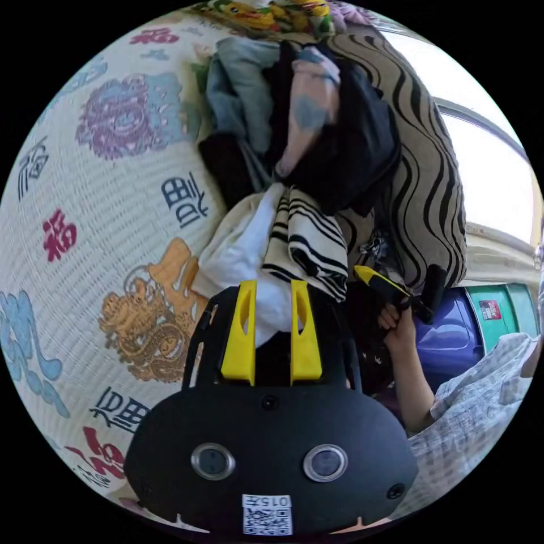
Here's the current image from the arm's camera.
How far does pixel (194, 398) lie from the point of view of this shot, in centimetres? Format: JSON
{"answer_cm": 4.4}
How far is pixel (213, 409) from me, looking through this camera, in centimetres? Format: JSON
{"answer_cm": 4.1}
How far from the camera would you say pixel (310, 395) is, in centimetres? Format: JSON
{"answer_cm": 4.7}
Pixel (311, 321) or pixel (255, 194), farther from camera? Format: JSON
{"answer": "pixel (255, 194)"}
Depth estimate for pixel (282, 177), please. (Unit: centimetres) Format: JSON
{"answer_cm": 27.1}
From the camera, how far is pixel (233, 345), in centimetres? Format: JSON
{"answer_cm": 7.2}
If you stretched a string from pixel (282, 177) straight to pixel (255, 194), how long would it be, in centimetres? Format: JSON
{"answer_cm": 7.2}
